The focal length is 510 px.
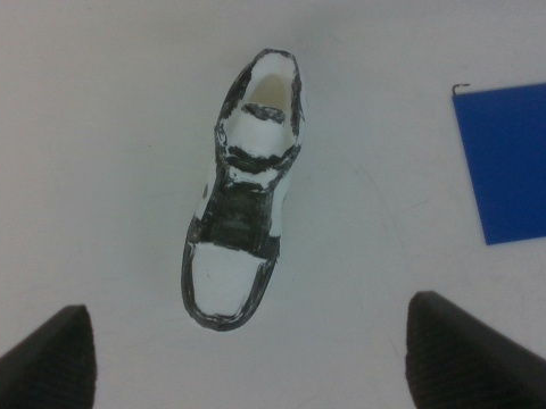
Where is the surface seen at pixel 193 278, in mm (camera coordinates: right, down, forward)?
(-42, 40, 271)

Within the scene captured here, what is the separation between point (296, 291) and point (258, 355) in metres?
0.043

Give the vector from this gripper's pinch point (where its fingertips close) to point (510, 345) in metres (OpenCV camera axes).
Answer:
(0.044, -0.005, -0.027)

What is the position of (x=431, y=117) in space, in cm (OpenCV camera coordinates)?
(10.1, -5.6, 33.8)

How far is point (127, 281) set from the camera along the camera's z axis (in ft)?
0.995

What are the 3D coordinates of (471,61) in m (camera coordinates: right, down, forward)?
(0.130, -0.094, 0.348)

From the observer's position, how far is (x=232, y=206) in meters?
0.270

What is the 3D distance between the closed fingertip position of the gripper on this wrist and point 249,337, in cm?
18.9

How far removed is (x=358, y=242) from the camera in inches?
12.49

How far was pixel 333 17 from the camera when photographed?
0.349 metres

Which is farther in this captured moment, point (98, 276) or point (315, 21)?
point (315, 21)

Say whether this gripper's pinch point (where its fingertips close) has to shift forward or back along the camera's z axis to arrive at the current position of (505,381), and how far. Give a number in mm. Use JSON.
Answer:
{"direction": "back", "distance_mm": 37}

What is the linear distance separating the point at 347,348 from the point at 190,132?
0.163 metres

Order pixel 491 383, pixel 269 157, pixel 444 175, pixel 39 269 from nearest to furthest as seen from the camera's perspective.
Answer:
pixel 491 383
pixel 269 157
pixel 39 269
pixel 444 175

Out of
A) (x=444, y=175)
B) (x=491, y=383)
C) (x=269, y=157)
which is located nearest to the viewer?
(x=491, y=383)

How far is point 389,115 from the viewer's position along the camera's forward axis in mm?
336

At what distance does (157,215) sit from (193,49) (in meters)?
0.114

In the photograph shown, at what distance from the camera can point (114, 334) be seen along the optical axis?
0.297m

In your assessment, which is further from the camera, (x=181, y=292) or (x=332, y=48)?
(x=332, y=48)

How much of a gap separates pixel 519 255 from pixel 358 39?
6.68 inches

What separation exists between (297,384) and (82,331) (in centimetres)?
21.4

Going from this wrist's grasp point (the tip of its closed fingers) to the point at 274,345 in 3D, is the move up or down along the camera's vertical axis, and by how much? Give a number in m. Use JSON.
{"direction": "down", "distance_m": 0.054}

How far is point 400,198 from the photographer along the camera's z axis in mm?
325

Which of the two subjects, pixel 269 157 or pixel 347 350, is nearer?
pixel 269 157

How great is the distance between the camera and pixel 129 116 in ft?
1.067

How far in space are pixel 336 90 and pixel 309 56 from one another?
29 millimetres

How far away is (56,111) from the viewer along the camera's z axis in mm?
323
